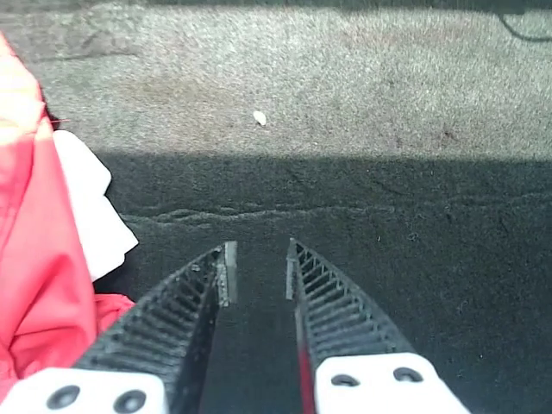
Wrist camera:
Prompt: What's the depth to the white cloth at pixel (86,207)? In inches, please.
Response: It's roughly 10.0 in from the lens.

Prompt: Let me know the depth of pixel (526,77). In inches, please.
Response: It's 10.1 in away.

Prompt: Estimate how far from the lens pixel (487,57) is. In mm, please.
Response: Somewhere near 257 mm.

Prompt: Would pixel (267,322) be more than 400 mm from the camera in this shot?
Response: no

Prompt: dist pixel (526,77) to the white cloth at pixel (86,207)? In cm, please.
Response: Approximately 29.8 cm.

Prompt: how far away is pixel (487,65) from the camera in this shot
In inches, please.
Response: Around 10.1 in.

